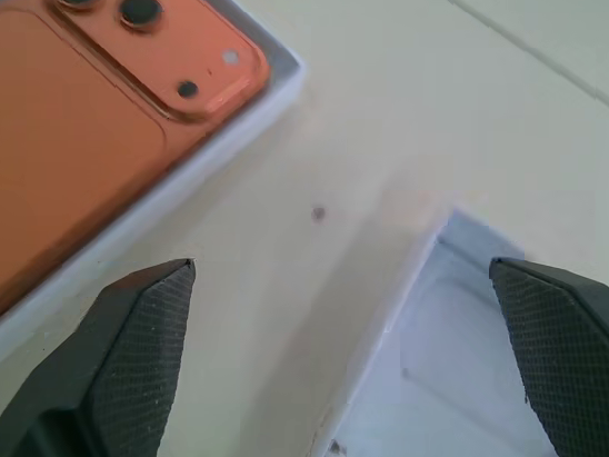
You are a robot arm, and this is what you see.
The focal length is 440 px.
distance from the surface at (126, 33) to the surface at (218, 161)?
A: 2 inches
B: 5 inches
A
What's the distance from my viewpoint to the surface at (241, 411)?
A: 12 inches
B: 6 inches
B
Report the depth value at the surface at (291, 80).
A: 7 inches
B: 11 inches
A
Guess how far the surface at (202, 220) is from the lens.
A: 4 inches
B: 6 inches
B
